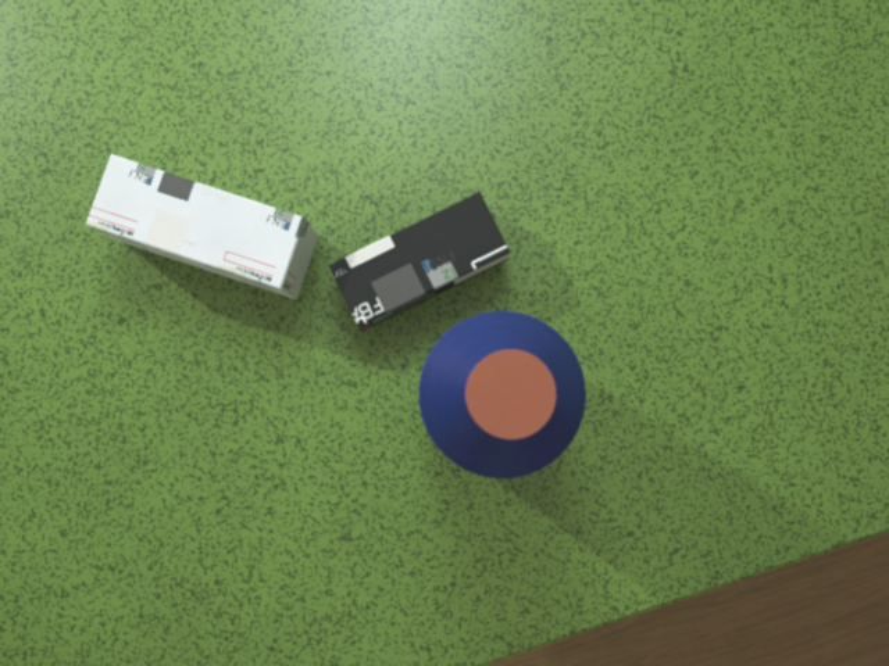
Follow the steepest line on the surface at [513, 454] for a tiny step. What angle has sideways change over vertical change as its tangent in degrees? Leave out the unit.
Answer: 34
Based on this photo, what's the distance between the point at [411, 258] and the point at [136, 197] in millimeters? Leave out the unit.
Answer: 128
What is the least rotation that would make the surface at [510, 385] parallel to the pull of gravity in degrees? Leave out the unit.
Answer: 90
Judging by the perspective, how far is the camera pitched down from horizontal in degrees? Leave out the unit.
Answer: 86
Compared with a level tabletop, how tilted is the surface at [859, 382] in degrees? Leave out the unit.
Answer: 0
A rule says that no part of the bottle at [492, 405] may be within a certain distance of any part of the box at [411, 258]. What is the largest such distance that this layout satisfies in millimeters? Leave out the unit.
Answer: 23
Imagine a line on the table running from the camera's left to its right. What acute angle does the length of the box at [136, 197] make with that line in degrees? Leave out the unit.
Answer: 18
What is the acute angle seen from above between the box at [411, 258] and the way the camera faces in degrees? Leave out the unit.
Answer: 62
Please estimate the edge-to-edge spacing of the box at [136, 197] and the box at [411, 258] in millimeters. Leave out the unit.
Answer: 14
